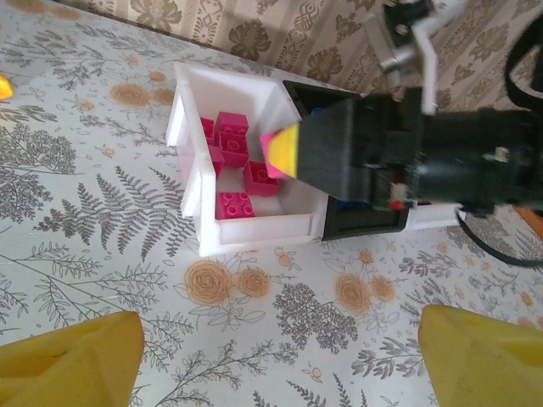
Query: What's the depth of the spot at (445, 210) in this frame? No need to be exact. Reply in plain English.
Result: Along the camera's viewing axis, the spot at (445, 210) is 414 mm out.
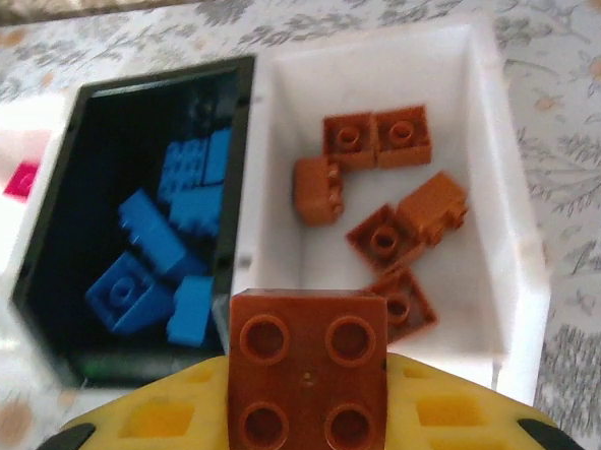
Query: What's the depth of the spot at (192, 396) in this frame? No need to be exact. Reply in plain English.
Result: Along the camera's viewing axis, the spot at (192, 396) is 72 mm out.
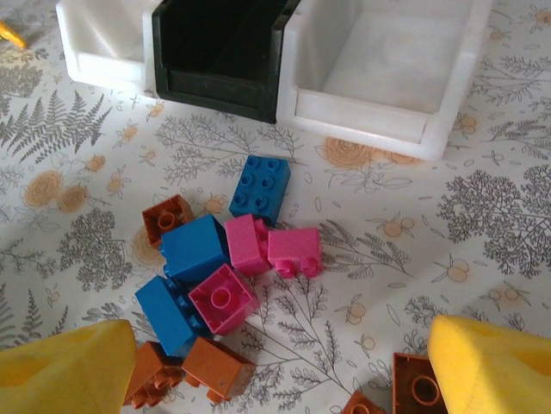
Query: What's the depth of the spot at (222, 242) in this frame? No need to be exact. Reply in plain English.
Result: Along the camera's viewing axis, the spot at (222, 242) is 222 mm out.
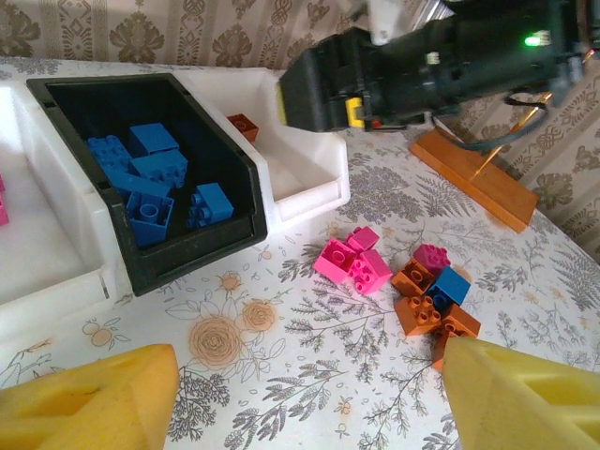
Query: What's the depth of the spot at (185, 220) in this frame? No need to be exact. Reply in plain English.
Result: Along the camera's viewing axis, the spot at (185, 220) is 335 mm out.
